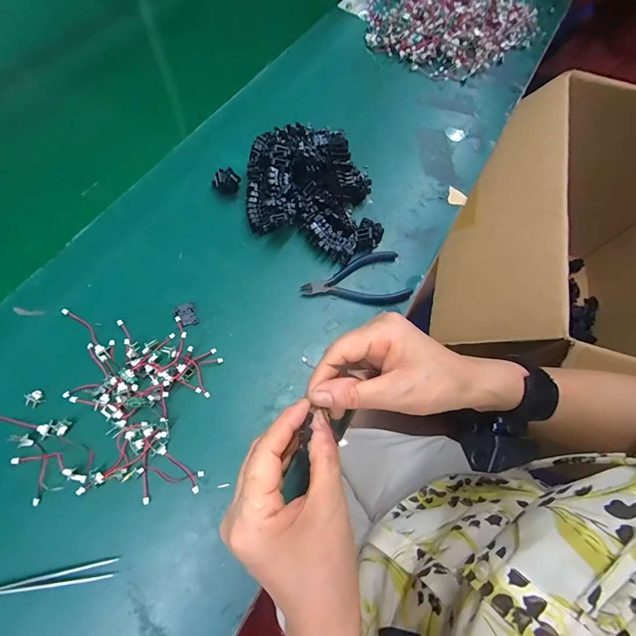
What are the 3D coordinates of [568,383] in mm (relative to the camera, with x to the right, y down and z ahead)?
(234, 61, 311)

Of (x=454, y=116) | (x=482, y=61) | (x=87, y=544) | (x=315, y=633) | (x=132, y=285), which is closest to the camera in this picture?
(x=315, y=633)

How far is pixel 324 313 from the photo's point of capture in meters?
0.356

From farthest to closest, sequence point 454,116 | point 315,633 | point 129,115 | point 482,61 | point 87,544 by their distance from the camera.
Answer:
point 129,115, point 482,61, point 454,116, point 87,544, point 315,633

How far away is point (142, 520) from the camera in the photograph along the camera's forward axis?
26.9 centimetres

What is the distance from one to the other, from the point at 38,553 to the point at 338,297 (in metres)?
0.329

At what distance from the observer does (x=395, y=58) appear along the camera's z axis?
560 millimetres

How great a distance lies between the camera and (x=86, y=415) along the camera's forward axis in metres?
0.295

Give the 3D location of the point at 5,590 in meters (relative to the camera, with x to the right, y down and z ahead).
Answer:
(-0.226, 0.197, 0.240)

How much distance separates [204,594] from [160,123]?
4.423 feet

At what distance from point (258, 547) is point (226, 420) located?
5.43 inches

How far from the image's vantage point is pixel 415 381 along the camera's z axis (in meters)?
0.223

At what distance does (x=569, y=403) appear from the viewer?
1.030ft

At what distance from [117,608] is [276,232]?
1.180 ft

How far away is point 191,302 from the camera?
341 mm

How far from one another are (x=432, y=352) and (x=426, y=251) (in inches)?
8.08

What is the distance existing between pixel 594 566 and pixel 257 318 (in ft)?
0.990

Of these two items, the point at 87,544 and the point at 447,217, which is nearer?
the point at 87,544

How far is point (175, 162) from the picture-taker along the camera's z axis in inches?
16.49

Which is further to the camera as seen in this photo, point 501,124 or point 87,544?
point 501,124

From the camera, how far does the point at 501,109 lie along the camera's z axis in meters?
0.540

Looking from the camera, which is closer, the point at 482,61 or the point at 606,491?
the point at 606,491

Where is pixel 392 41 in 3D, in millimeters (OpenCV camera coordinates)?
(125, -466, 558)
